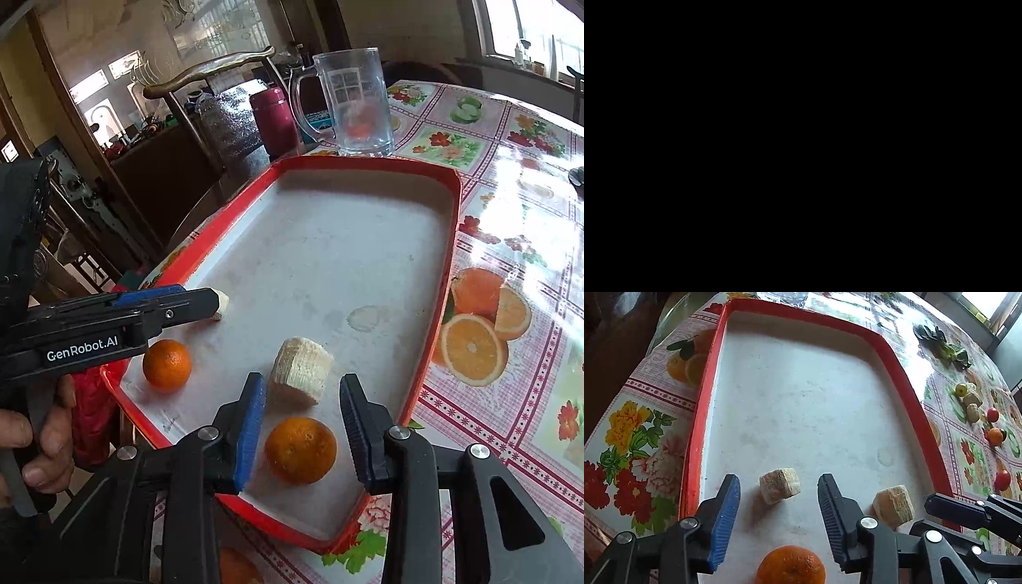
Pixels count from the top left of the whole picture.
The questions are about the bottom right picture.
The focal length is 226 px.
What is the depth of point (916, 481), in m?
0.18
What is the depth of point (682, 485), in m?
0.11
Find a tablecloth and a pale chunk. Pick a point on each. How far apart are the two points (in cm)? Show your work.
Tablecloth: at (642, 438), depth ≈ 14.5 cm
Pale chunk: at (779, 485), depth ≈ 12.6 cm
Difference across the image ≈ 10.3 cm
Depth difference = 14.5 - 12.6 = 1.9 cm
Straight-line distance = √(difference across the image² + depth difference²) = √(10.3² + 1.9²) = 10.5 cm
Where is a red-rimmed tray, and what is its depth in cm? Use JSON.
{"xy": [713, 386], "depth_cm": 16.8}
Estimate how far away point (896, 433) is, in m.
0.21
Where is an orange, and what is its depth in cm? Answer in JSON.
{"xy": [790, 575], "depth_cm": 9.2}
